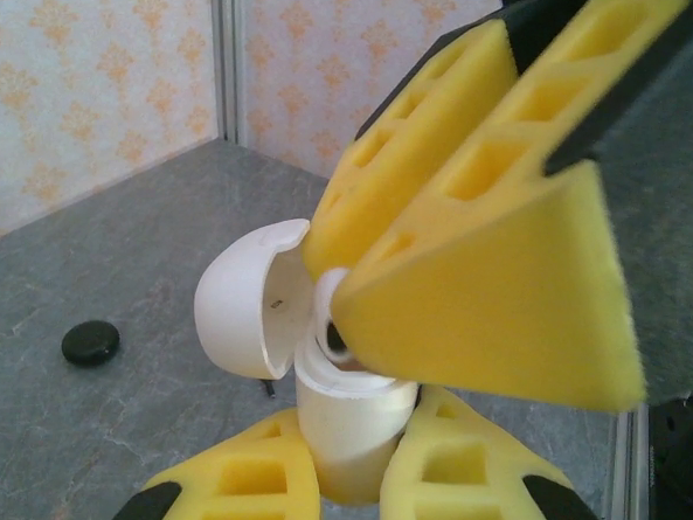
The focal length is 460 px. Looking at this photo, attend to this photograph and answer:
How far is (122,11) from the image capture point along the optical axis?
604 millimetres

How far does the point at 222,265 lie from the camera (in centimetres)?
7.4

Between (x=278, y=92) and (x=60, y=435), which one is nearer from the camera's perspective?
(x=60, y=435)

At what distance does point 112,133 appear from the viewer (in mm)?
663

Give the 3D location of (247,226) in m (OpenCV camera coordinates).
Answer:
(-0.137, -0.047, 0.635)

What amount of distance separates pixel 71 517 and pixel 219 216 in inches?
15.72

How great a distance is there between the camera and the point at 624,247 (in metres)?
0.045

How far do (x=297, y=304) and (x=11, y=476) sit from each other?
391 mm

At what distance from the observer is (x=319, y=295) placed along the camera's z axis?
2.88 inches

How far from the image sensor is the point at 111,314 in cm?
48.3

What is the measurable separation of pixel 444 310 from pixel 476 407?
0.428m

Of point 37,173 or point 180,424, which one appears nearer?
point 180,424

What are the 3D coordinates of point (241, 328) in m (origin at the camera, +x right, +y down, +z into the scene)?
(-0.015, 0.010, 0.068)

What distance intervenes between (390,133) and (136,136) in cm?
71.0

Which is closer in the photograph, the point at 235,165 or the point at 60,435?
the point at 60,435

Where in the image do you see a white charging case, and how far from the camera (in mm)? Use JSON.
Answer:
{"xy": [352, 396], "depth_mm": 69}

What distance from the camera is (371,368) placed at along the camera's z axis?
6.9 cm

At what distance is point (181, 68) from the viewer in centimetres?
72.7
